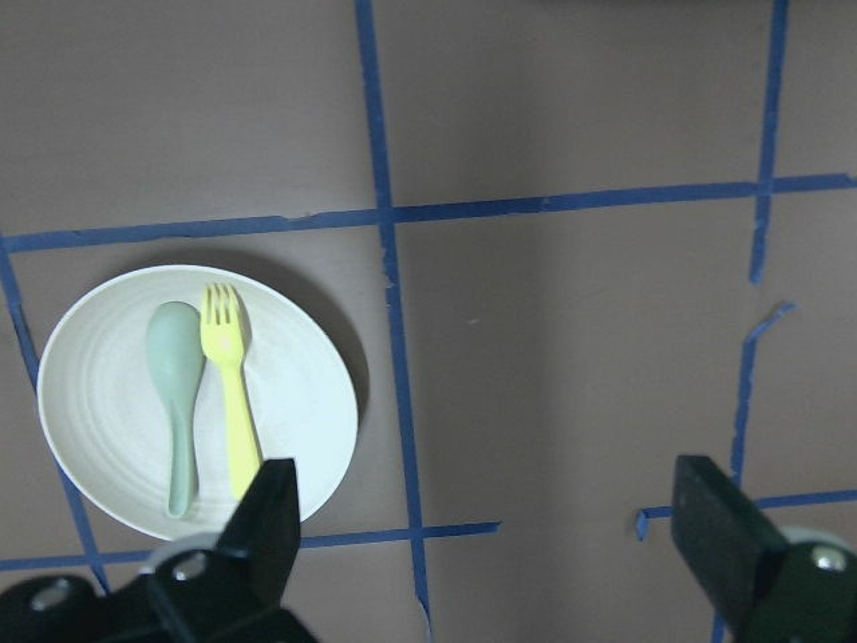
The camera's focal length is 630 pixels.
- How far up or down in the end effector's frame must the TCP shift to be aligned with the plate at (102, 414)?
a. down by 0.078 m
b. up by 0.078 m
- a. down by 0.078 m
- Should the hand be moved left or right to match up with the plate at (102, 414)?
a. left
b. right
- a. left
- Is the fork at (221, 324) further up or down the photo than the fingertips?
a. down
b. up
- b. up
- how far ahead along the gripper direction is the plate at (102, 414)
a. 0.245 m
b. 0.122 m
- a. 0.245 m
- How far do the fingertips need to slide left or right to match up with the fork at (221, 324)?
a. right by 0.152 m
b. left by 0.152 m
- b. left by 0.152 m
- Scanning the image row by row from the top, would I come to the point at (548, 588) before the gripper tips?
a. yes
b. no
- b. no
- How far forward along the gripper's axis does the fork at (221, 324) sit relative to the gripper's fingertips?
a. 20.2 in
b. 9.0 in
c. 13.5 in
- b. 9.0 in
